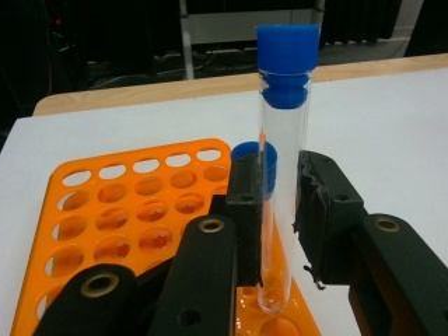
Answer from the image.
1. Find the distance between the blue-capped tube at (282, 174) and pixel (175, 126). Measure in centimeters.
28.0 cm.
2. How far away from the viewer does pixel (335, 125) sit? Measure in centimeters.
34.3 cm.
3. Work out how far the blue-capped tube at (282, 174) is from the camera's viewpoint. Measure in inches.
3.1 in.
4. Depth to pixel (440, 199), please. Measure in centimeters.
25.0 cm.
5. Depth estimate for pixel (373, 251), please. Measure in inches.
2.5 in.
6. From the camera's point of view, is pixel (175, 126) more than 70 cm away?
No.
